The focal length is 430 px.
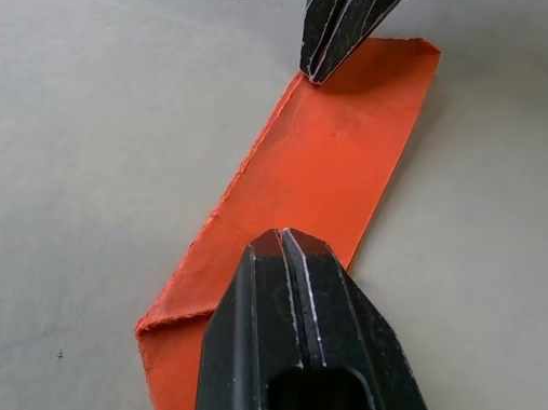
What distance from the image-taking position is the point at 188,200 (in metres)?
0.109

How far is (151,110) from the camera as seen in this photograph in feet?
0.400

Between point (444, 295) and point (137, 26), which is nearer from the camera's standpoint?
point (444, 295)

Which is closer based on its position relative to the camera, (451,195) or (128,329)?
(128,329)

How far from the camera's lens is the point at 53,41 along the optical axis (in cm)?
13.2

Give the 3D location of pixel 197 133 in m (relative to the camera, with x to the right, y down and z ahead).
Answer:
(-0.022, -0.020, 0.119)

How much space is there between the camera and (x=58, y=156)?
113 mm

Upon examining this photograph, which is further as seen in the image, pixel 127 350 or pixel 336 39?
pixel 336 39

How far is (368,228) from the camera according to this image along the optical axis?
0.111 m

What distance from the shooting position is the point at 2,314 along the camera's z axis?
0.092m

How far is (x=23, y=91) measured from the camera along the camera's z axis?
122 mm

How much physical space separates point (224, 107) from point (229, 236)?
0.138 feet

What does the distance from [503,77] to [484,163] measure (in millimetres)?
35

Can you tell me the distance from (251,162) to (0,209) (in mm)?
66

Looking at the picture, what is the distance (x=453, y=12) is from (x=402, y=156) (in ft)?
0.217

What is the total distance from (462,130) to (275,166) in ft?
0.192

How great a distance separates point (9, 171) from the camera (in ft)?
0.361

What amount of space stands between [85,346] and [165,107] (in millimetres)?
69

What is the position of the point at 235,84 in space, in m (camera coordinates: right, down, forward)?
(-0.012, -0.036, 0.128)

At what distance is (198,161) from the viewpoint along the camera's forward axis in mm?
115

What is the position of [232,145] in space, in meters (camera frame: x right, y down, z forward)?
(-0.011, -0.017, 0.118)
